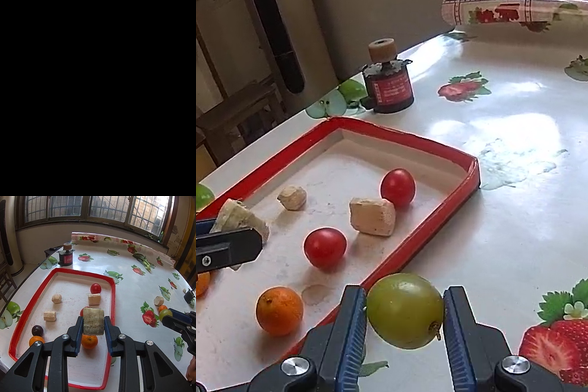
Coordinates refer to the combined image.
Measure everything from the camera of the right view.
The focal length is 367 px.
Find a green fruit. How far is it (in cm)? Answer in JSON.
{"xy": [405, 311], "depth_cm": 11.1}
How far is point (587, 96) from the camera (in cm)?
40.5
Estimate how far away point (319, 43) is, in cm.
196.1
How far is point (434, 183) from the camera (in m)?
0.338
